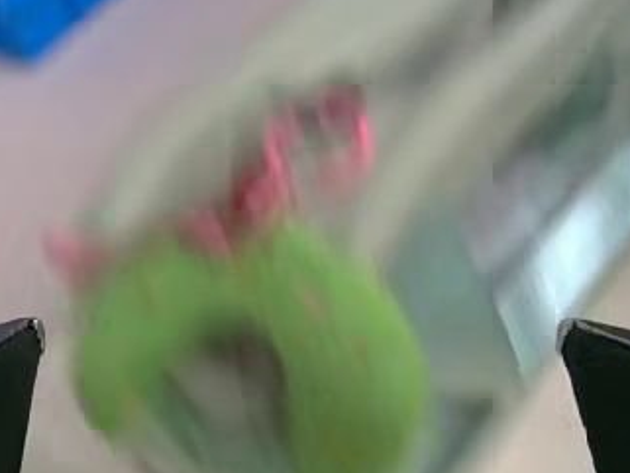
What's the depth to pixel (150, 297)? Measure in metres.

approximately 0.142 m

Please report the distance between the lens and pixel (623, 156). Measure in metres.

approximately 0.271 m

Range to pixel (377, 346)? Measure in metres.

approximately 0.135 m

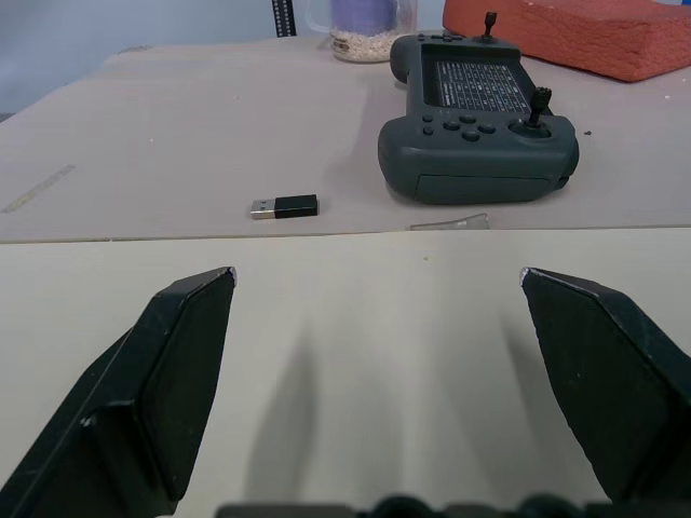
What's the depth to pixel (416, 355)? Measure in metres.

approximately 0.141 m

Please report the distance between the lens and the small USB stick seen at (284, 206). Measure in metres.

approximately 0.215 m

Range to pixel (537, 161)? Measure in metres.

approximately 0.193 m

